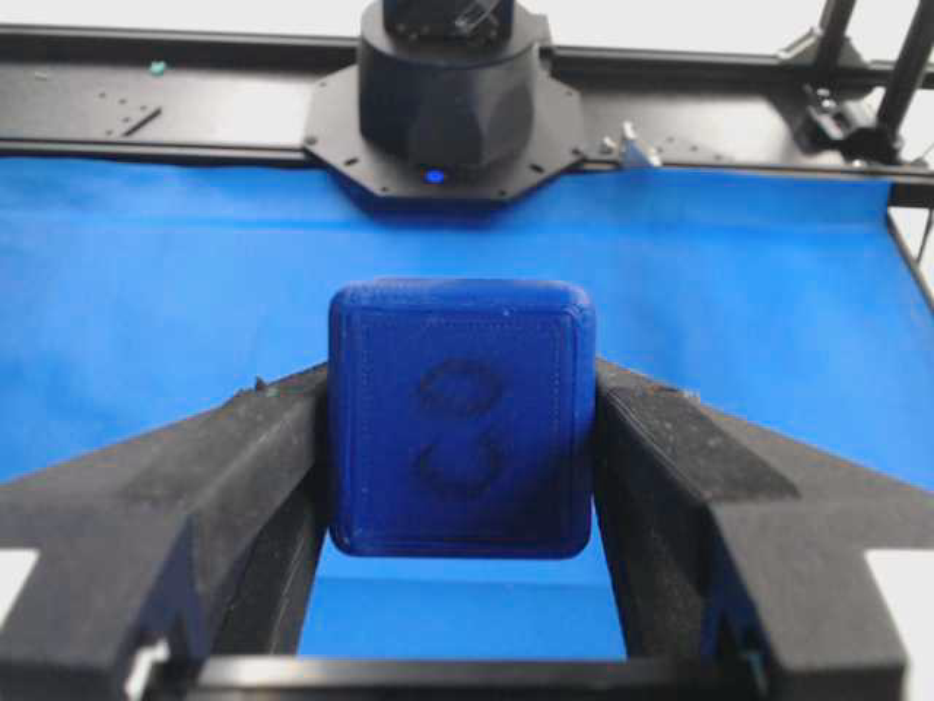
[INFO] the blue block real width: 39 millimetres
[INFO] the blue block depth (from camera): 135 millimetres
